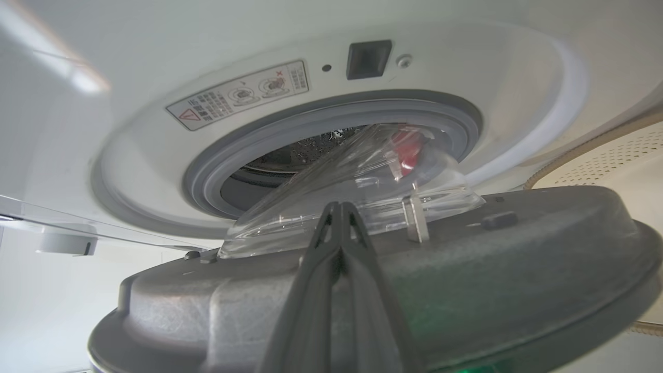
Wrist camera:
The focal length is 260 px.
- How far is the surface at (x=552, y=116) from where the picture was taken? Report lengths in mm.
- 228 mm.
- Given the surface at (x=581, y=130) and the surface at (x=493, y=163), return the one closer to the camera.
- Should be the surface at (x=581, y=130).
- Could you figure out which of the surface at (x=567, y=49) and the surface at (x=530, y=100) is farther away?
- the surface at (x=530, y=100)
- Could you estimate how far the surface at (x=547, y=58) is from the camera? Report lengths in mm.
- Maybe 158 mm.
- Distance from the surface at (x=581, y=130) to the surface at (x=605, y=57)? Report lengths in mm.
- Around 134 mm.
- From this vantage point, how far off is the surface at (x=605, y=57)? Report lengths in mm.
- Depth: 158 mm.
